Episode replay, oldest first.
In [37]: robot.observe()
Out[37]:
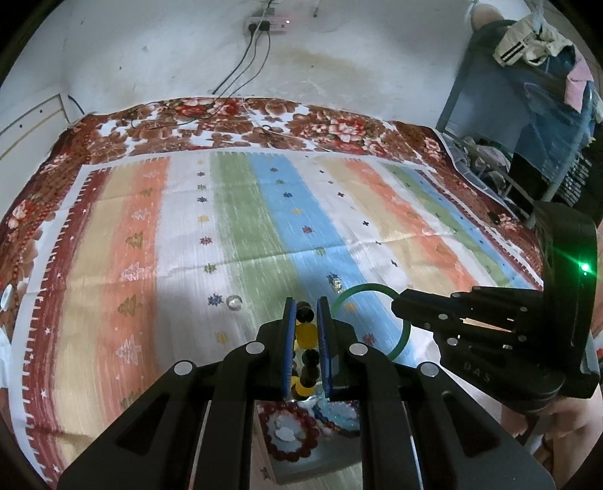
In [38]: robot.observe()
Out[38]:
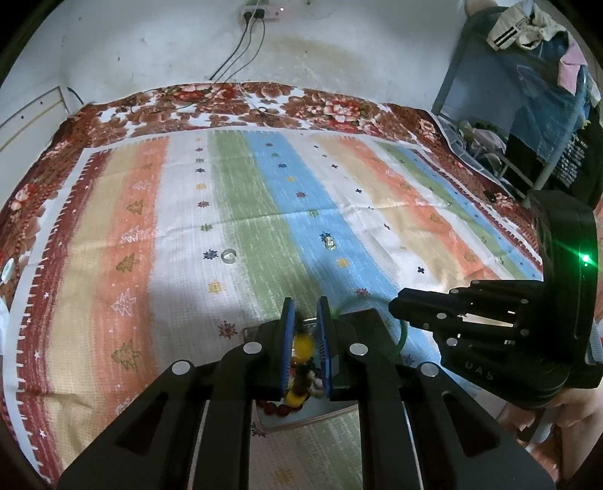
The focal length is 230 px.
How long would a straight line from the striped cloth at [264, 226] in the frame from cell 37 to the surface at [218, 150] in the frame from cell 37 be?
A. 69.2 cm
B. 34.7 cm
B
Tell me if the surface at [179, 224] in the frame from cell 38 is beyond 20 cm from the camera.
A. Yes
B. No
A
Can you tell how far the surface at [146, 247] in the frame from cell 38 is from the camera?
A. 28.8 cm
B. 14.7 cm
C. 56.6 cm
A
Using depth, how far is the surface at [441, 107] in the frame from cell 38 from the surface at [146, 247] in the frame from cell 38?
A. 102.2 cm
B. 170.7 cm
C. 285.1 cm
B
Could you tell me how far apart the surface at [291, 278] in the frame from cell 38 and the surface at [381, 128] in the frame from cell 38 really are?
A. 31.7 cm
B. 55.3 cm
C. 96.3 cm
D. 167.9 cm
C
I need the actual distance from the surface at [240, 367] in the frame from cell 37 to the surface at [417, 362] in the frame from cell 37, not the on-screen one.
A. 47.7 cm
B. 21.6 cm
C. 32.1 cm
C
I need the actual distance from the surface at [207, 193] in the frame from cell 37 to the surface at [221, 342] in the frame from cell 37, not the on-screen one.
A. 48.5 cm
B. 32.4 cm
B
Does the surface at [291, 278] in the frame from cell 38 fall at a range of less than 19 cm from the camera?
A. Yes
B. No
B
